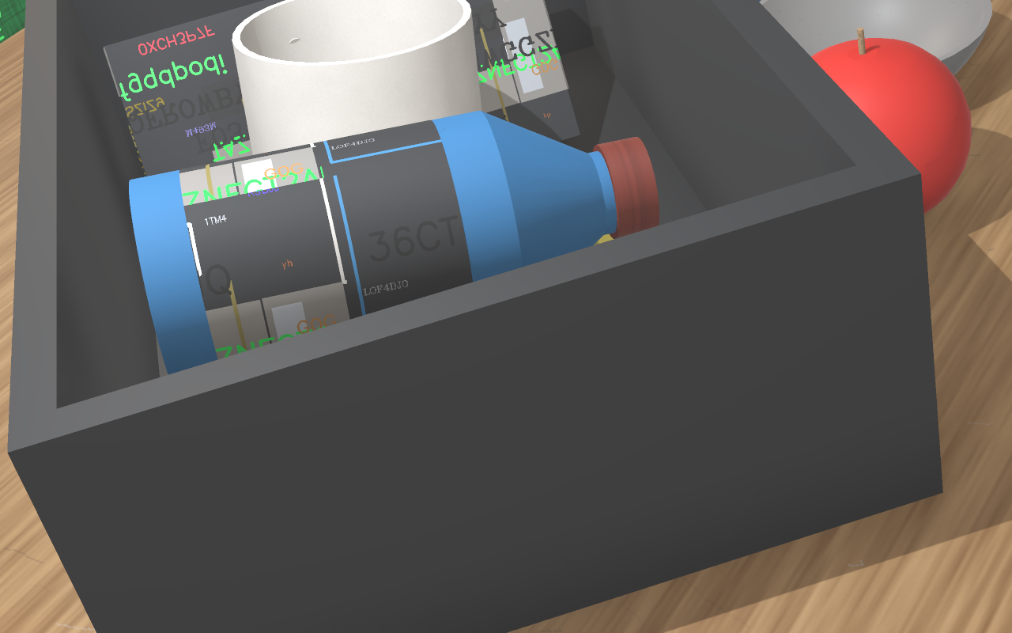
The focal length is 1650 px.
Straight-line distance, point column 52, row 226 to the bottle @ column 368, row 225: 12 cm.
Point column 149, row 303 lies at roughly 47 cm from the camera.
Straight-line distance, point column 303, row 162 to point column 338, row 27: 19 cm.
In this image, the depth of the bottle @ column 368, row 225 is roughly 47 cm.
